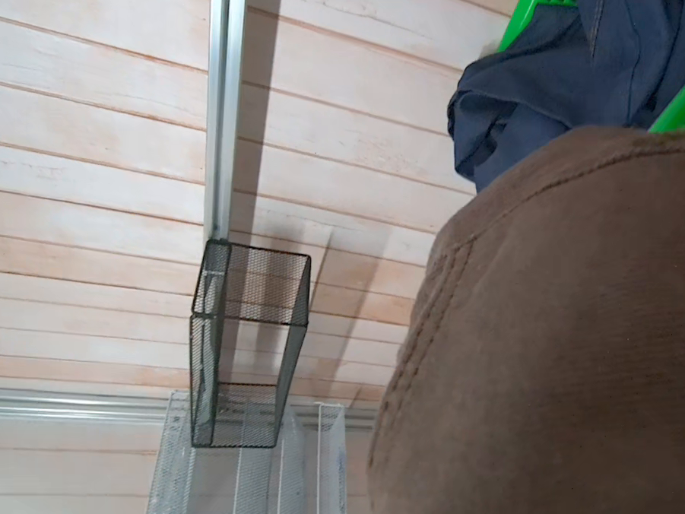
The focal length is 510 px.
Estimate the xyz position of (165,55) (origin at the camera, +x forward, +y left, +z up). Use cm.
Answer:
(56.3, 17.2, 18.9)

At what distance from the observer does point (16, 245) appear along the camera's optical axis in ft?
2.440

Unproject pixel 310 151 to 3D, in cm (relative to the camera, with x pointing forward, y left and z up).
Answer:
(63.7, 3.3, 11.7)

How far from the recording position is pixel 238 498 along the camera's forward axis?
0.823 metres

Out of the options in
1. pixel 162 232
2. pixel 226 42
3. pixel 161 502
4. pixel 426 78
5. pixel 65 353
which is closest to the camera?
pixel 226 42

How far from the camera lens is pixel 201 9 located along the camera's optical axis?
0.532 m

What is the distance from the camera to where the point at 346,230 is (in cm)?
72.2

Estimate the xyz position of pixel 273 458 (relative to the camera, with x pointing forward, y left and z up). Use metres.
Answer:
(0.874, 0.111, -0.322)

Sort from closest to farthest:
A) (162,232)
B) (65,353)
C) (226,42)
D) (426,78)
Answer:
(226,42) < (426,78) < (162,232) < (65,353)

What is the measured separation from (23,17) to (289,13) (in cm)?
24.6

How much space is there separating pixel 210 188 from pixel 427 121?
259 millimetres

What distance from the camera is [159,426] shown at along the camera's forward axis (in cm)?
99.1

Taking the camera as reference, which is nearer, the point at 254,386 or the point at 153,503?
the point at 153,503

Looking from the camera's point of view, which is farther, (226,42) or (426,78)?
(426,78)

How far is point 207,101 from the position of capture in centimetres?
59.6

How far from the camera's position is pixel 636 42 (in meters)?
0.364

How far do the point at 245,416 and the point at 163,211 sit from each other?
356mm

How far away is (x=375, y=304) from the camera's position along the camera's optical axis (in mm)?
827

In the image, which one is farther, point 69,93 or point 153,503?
point 153,503

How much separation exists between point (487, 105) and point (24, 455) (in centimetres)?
91.2

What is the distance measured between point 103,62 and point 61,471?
0.662 meters

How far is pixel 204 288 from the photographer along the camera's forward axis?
0.616 meters

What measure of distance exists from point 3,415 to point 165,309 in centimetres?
37.1
